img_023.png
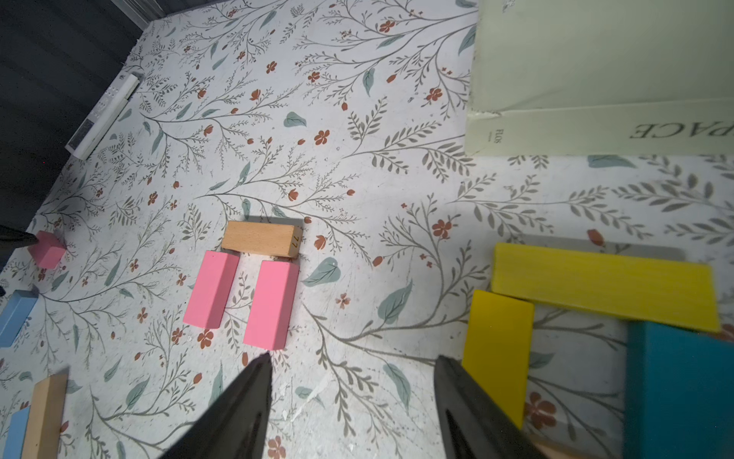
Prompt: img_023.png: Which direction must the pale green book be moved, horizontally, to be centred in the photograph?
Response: left

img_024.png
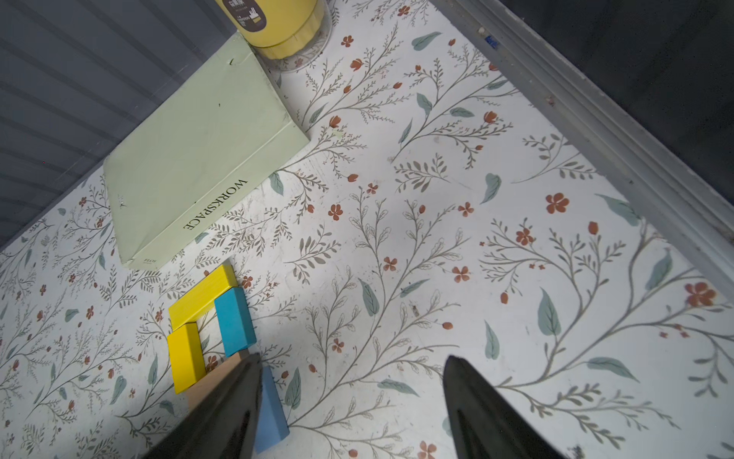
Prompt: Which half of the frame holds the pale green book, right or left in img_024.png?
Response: left

